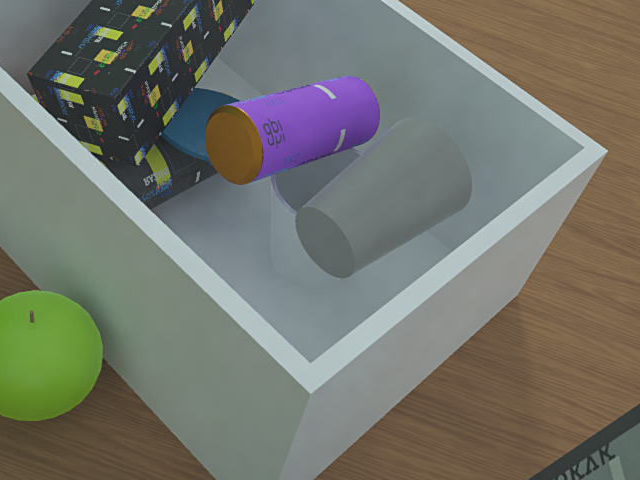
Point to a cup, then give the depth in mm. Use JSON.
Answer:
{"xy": [385, 198], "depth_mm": 538}

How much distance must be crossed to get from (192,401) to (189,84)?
0.825ft

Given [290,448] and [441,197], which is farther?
[441,197]

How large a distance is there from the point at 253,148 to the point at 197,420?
17.4 cm

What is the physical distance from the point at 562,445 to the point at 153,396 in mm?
301

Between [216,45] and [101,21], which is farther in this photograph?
[216,45]

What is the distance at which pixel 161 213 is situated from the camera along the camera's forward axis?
687 mm

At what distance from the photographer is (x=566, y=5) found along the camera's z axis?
1.032 metres

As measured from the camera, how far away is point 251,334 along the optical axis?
0.429m

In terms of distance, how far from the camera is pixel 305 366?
16.65 inches

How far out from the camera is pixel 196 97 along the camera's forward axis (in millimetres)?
679

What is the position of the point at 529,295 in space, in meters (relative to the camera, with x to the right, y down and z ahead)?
(0.177, 0.047, 0.714)

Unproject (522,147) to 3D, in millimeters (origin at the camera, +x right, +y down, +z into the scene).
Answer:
(149, -68, 619)

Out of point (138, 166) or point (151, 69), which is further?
point (138, 166)

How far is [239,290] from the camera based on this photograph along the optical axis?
0.653 metres

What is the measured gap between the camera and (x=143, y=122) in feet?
1.957

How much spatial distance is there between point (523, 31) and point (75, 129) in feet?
1.894

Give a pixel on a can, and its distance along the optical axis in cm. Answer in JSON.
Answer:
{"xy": [290, 128], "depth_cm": 55.5}

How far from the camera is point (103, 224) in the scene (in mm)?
490
